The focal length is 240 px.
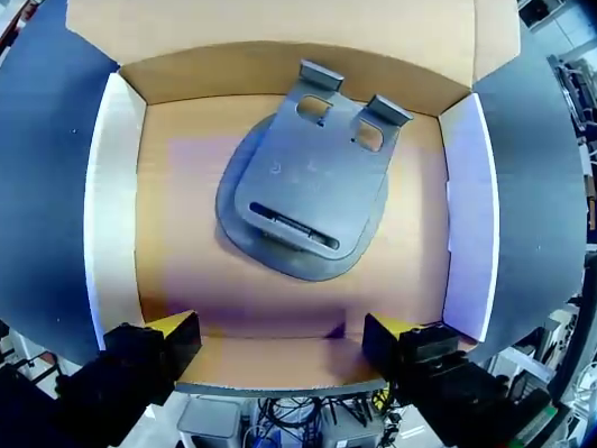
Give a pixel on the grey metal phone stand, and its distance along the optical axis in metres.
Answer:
(303, 186), 0.097 metres

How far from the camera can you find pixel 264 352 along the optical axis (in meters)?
0.10

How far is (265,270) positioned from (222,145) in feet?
0.22

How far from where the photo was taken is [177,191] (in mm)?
112

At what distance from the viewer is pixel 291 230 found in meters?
0.10

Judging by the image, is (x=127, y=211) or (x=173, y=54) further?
(x=127, y=211)

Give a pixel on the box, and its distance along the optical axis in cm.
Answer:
[113, 208], 9.1 cm

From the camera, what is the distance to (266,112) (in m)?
0.12

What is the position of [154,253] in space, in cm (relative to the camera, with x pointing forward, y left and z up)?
(11.0, 7.7, -1.5)

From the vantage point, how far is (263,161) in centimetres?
9.6

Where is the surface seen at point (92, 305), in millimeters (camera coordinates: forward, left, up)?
(70, 90, -36)

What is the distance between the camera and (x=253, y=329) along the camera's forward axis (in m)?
0.12

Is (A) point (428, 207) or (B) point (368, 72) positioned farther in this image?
(A) point (428, 207)

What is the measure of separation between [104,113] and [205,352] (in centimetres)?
12.8

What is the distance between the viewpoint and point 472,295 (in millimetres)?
98

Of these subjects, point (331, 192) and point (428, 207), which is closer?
point (331, 192)

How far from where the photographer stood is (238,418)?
26.12 inches

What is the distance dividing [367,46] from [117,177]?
0.447 ft

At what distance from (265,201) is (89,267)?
8.5 cm
